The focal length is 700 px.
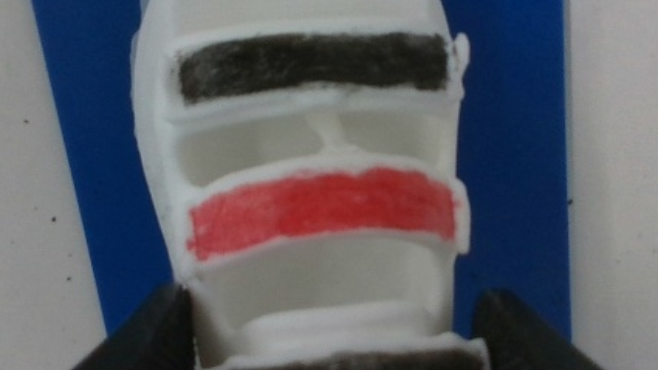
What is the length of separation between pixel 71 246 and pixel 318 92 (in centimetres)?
8.0

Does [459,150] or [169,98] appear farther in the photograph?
[459,150]

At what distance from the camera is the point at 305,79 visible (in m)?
0.09

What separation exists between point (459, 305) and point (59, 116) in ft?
0.31

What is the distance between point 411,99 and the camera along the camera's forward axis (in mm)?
97

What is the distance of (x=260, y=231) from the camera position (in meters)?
0.09

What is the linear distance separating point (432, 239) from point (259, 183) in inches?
1.00

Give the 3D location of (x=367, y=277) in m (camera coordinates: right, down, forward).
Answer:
(0.005, 0.012, 0.095)

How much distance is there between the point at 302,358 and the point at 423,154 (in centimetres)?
3.3

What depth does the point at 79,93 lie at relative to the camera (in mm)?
139

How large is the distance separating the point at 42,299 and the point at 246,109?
84mm

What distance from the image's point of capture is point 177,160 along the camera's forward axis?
0.10 metres

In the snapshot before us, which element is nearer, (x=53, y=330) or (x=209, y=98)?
(x=209, y=98)

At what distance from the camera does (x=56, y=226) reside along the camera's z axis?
147 mm

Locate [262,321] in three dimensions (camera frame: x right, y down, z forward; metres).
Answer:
(-0.009, 0.018, 0.095)

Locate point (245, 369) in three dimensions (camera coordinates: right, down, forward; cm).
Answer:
(-1.1, 2.3, 9.0)

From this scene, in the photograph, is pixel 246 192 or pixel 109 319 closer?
pixel 246 192

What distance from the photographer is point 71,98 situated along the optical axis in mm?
139

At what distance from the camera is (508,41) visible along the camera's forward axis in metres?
0.14

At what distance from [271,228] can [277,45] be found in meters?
0.03

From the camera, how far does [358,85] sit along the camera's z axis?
0.10 meters
